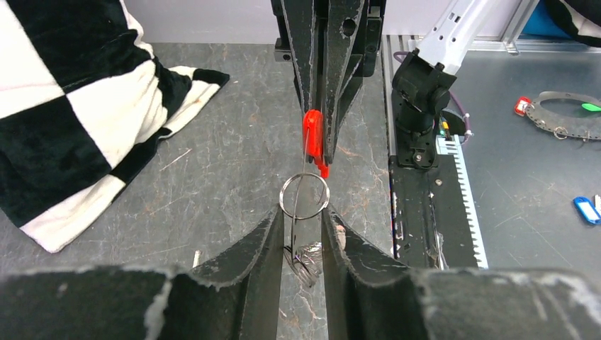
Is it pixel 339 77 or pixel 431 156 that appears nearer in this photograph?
pixel 339 77

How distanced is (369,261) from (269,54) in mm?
736

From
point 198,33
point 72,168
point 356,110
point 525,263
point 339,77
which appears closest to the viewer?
point 339,77

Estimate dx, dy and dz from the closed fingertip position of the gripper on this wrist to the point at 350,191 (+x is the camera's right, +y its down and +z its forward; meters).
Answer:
(0.078, 0.016, 0.366)

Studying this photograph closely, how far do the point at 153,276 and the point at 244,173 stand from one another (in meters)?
0.520

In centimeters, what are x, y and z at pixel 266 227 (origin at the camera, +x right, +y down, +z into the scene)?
(-1.4, 2.1, 11.2)

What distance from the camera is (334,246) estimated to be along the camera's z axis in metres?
0.094

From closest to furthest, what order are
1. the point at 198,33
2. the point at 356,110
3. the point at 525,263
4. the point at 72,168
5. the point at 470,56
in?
the point at 525,263
the point at 72,168
the point at 356,110
the point at 470,56
the point at 198,33

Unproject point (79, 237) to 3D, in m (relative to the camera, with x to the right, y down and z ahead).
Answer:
(-0.362, 0.107, 0.486)

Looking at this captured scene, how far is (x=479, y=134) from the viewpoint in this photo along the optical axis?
572 mm

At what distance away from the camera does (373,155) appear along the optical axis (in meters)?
0.556

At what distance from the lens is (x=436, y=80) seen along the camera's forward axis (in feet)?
1.487

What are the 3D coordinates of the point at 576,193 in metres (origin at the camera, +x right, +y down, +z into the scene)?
(0.440, 0.037, 0.492)

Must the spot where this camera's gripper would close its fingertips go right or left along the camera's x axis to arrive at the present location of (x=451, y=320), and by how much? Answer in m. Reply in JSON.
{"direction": "right", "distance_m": 0.016}

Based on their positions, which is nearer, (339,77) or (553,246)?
(339,77)

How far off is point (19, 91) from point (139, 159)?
0.611 feet

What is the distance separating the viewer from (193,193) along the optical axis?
20.68 inches

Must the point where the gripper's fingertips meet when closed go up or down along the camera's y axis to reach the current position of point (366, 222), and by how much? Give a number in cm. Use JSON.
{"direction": "down", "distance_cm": 6.3}

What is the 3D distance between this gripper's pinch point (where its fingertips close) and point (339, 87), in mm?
79

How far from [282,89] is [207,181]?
0.266 meters

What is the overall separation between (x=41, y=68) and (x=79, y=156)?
0.133m

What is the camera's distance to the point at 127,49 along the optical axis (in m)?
0.509

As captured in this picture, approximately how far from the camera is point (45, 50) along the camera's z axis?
43.1 cm

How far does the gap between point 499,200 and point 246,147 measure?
44.4cm

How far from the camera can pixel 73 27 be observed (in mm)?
448

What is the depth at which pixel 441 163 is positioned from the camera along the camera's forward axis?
535 millimetres

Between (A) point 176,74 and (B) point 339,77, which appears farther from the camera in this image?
(A) point 176,74
